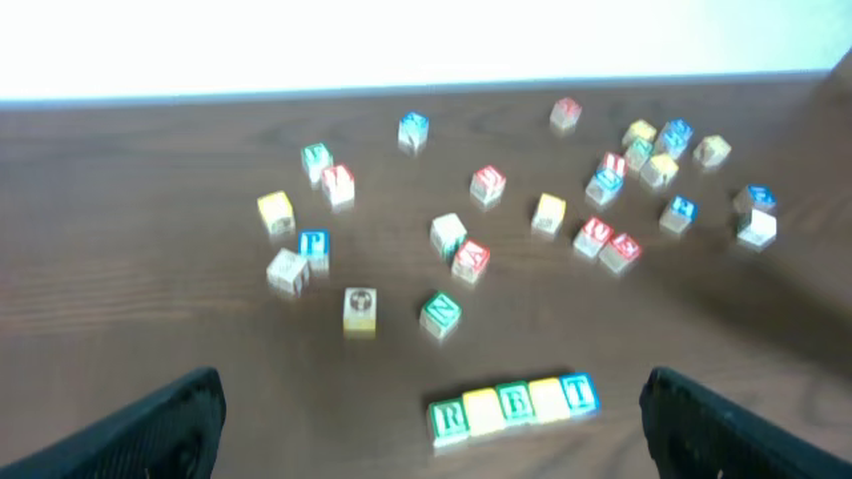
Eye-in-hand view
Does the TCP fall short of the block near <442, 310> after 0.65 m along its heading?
no

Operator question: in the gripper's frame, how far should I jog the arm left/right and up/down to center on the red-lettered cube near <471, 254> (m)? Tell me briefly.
Shift 0.045 m to the right and 0.144 m down.

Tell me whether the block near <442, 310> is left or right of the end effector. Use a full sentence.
To center on the block near <442, 310>, the arm must translate right.

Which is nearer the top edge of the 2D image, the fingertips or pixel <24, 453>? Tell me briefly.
The fingertips are nearer the top of the 2D image than pixel <24, 453>.

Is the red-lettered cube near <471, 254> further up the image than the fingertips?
Yes.

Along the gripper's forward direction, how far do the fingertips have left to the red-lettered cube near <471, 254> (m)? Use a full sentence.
To be level with the red-lettered cube near <471, 254>, the gripper must still advance 0.334 m.

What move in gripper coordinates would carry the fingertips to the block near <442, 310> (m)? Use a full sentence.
The gripper should go 0.013 m to the right, 0.172 m down and 0.273 m forward.

